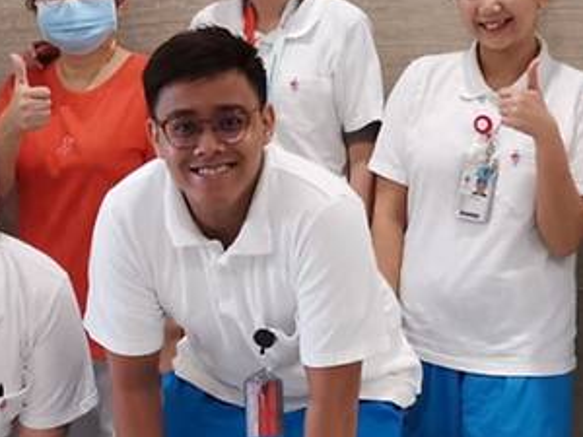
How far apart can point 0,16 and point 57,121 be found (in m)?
0.46

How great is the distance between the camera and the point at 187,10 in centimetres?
333

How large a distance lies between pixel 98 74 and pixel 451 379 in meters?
0.95

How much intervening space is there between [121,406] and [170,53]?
61cm

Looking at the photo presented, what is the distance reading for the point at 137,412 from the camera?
8.06 feet

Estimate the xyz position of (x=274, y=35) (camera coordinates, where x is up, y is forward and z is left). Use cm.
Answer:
(38, 308, 4)

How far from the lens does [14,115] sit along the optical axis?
2967 mm

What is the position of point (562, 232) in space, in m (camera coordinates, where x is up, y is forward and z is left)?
(-0.03, 2.87, -0.50)

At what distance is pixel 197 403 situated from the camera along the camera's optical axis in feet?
8.43

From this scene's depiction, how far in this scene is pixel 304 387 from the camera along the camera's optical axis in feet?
8.23

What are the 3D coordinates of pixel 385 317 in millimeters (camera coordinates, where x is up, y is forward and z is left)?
(-166, 2533, -155)

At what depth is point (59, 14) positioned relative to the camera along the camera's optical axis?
3028 millimetres

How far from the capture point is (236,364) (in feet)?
8.21

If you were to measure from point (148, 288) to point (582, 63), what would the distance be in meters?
1.24

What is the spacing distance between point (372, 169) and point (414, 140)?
0.12m

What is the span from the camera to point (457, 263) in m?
2.90

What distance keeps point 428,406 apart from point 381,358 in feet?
1.59

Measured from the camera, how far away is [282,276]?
2378 mm
